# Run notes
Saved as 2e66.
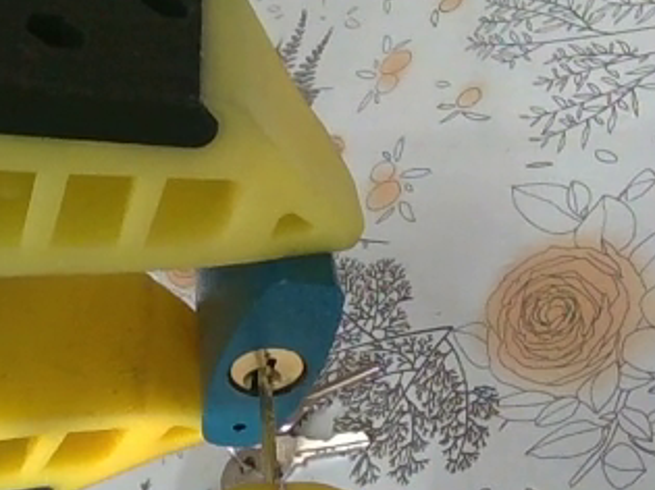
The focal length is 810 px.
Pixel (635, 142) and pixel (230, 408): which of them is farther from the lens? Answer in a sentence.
Of the two, pixel (635, 142) and pixel (230, 408), the farther is pixel (635, 142).
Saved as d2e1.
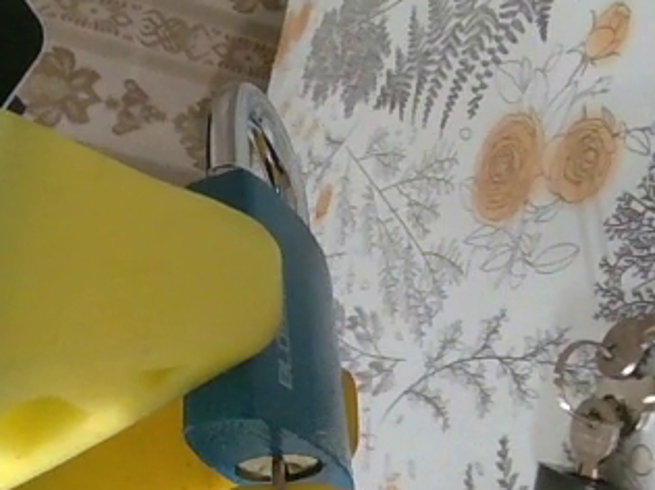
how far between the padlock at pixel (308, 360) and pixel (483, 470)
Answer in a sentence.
The real-world distance between the padlock at pixel (308, 360) and pixel (483, 470) is approximately 17.5 cm.
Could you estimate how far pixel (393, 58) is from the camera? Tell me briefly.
Pixel (393, 58) sits 40.2 cm from the camera.
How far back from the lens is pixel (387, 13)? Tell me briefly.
Pixel (387, 13) has a depth from the camera of 42.6 cm.
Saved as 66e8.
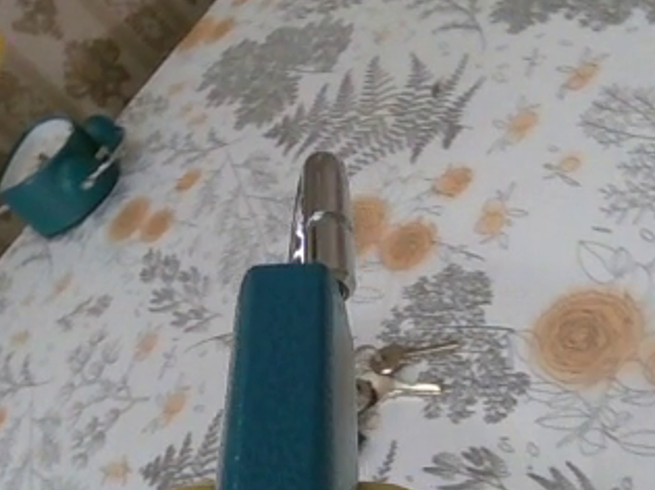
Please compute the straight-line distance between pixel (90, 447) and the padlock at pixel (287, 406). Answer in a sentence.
A string stretched from pixel (90, 447) to the padlock at pixel (287, 406) would measure 39.3 cm.
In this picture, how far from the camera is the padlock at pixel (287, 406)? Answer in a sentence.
The padlock at pixel (287, 406) has a depth from the camera of 7.8 cm.
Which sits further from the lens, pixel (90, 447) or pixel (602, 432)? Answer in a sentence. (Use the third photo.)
From the camera's viewpoint, the farther of pixel (602, 432) and pixel (90, 447) is pixel (90, 447).
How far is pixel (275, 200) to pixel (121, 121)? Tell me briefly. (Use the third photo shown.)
The distance of pixel (275, 200) from pixel (121, 121) is about 27.0 cm.
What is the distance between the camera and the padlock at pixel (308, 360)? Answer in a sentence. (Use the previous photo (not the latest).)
From where the picture was taken, the padlock at pixel (308, 360) is about 10.1 cm away.
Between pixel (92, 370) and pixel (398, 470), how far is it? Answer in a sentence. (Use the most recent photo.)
A straight line from pixel (398, 470) to pixel (92, 370) would be 23.6 cm long.
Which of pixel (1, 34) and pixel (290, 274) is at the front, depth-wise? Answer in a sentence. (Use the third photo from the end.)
In the depth comparison of pixel (1, 34) and pixel (290, 274), the closer one is pixel (1, 34).
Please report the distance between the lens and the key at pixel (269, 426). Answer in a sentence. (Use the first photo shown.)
The z-distance from the camera to the key at pixel (269, 426) is 11.8 cm.
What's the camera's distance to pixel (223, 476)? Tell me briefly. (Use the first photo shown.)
The depth of pixel (223, 476) is 23.4 cm.
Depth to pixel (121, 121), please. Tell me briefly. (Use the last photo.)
By my estimate, pixel (121, 121) is 69.0 cm from the camera.
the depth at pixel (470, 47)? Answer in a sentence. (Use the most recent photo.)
From where the picture was taken, pixel (470, 47) is about 45.8 cm away.
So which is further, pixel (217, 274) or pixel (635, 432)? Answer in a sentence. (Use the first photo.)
Seen from the camera, of pixel (217, 274) and pixel (635, 432) the further one is pixel (635, 432).
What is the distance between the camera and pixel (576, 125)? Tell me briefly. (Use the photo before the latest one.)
Pixel (576, 125) lies at roughly 25.5 cm from the camera.
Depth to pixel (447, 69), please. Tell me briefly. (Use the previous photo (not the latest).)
Measured from the camera, pixel (447, 69) is 34.5 cm away.
